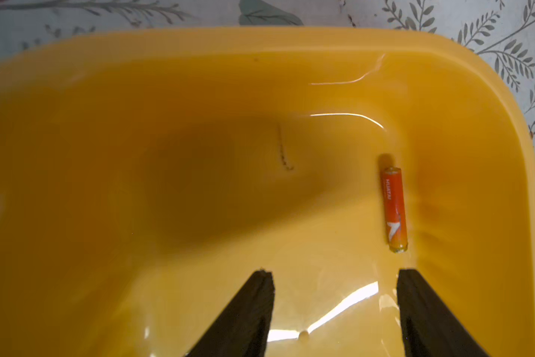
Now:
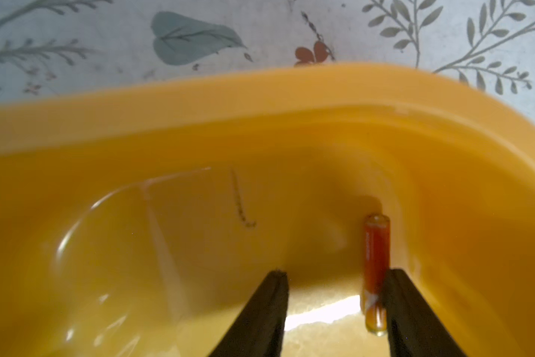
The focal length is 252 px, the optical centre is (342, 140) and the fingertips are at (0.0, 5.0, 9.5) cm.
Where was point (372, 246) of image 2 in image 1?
[390, 189]
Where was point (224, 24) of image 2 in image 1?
[293, 13]
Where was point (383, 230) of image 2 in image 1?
[396, 177]
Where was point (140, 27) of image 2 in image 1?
[230, 4]
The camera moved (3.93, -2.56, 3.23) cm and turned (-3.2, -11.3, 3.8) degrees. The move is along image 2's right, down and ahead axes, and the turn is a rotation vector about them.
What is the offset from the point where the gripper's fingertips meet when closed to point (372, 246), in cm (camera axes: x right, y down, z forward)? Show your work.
In image 1: (390, 189)
Lens distortion: small
Corrected for the turn = (390, 189) rotated by (3.2, 11.3, -3.8) degrees = (446, 172)
Shift in x = 446 − 372 = 74 px
Pixels from centre = 446 − 342 = 104 px
Depth = (focal length × move right − pixels from centre × move ahead) / shift = (252 × 3.93 − 104 × 3.23) / 74 = (990.36 − 335.92) / 74 = 654.44 / 74 = 8.8 cm
Right of the camera ≈ 1.0 cm
Down from the camera ≈ 3.5 cm
From the fingertips = (right, down, depth) − fingertips = (1.0, 3.5, 8.8) − (0.0, 5.0, 9.5) = (1.0, -1.5, -0.7) cm
Between the fingers? maybe
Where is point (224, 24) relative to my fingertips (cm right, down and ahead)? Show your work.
In image 1: (293, 13)
Lens distortion: small
Corrected for the turn = (293, 13) rotated by (3.2, 11.3, -3.8) degrees = (334, 0)
Shift in x = 334 − 224 = 110 px
Pixels from centre = 334 − 342 = -8 px
Depth = (focal length × move right − pixels from centre × move ahead) / shift = (252 × 3.93 − (-8) × 3.23) / 110 = (990.36 − (-25.84)) / 110 = 1016.2 / 110 = 9.2 cm
Right of the camera ≈ -4.3 cm
Down from the camera ≈ -4.0 cm
From the fingertips = (right, down, depth) − fingertips = (-4.3, -4.0, 9.2) − (0.0, 5.0, 9.5) = (-4.3, -9.0, -0.3) cm
Between the fingers? no
